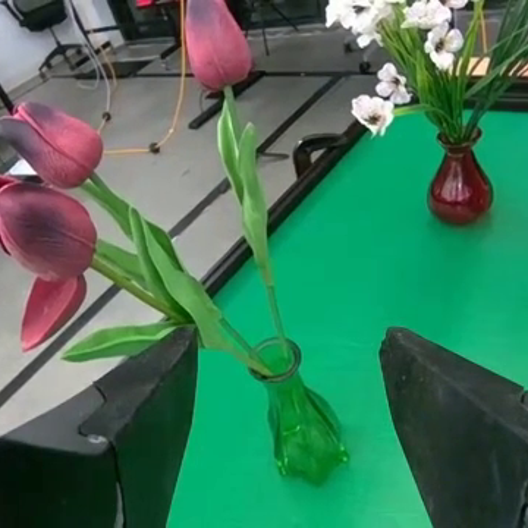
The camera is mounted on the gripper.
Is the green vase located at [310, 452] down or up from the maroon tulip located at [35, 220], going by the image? down
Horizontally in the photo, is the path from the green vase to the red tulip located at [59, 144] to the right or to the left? left
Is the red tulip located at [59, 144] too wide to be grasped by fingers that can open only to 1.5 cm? yes
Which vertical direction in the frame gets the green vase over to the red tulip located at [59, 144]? up
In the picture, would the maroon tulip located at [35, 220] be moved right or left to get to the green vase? right
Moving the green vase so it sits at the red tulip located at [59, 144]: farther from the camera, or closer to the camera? closer
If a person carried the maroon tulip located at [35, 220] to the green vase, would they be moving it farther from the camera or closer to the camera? farther
